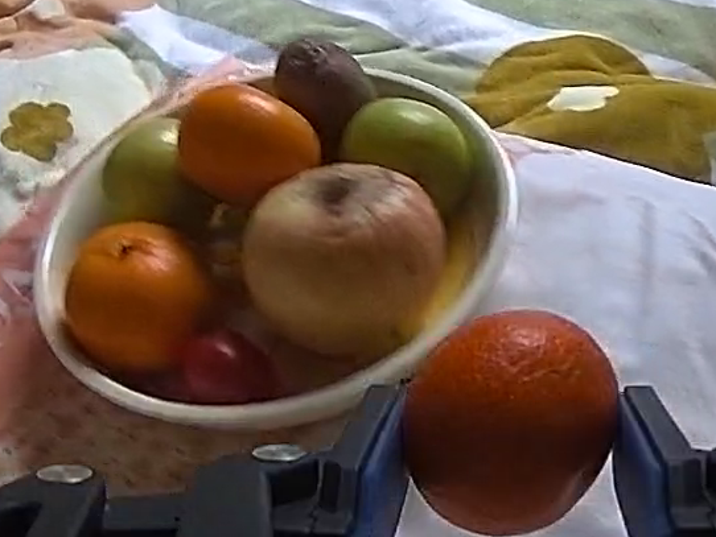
Suppose a straight sweep across the picture passes the kiwi and then the orange at [507, 416]. Does it end on the right or left side?
A) right
B) left
=> A) right
Suppose a half-photo thumbnail must include the part of the bowl at [486, 219]. Which half, right or left, should it show?
A) left
B) right
=> B) right
In a horizontally flipped copy of this image, which side of the tangerine at [134, 290] would the kiwi be on, left or right?
A) right
B) left
=> B) left
If the kiwi and the orange at [507, 416] were lined up directly in front of the lens without changing how far each is from it, which would stay fully visible, the kiwi or the orange at [507, 416]?
A) the kiwi
B) the orange
=> B) the orange
If the two were slid sideways, each keeping its distance from the camera, until they overlapped in the picture, which of the orange at [507, 416] or the kiwi would be on top?
A) the kiwi
B) the orange
=> B) the orange
In a largest-first ranking, would it be wrong to place the orange at [507, 416] behind the tangerine at [134, 290]?
A) no
B) yes
=> A) no
